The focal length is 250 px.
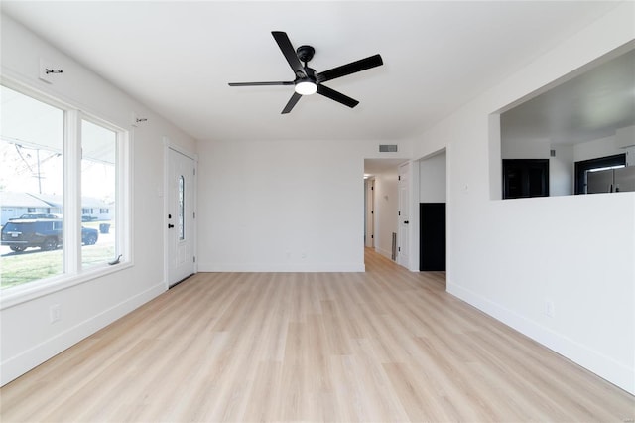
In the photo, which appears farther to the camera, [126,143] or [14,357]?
[126,143]

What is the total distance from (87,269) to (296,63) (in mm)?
2773

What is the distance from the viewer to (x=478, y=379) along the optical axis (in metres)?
1.75

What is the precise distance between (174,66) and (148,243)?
225 cm

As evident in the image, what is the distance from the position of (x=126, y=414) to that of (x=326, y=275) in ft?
11.4

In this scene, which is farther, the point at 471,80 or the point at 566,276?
the point at 471,80

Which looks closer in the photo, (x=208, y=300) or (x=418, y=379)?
(x=418, y=379)

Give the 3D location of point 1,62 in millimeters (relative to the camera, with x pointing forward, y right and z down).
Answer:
(1724, -2154, -1018)

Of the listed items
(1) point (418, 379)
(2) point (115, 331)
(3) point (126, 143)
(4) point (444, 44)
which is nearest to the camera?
(1) point (418, 379)

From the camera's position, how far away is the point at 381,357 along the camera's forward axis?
2006 millimetres

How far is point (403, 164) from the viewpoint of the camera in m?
5.37

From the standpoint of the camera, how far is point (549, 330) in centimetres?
218

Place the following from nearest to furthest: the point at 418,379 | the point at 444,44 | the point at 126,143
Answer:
the point at 418,379 < the point at 444,44 < the point at 126,143

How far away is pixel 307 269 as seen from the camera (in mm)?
4965

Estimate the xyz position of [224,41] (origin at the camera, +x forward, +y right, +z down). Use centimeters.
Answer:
(204, -75, -137)

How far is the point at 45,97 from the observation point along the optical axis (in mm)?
2096

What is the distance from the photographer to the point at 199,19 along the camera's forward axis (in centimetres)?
181

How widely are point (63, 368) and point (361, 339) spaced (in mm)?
2329

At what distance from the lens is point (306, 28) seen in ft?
6.17

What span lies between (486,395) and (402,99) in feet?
9.79

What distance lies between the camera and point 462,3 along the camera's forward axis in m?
1.67

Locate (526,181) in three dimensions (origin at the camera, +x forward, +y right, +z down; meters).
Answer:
(4.99, 4.12, -0.60)

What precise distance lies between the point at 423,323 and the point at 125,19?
144 inches
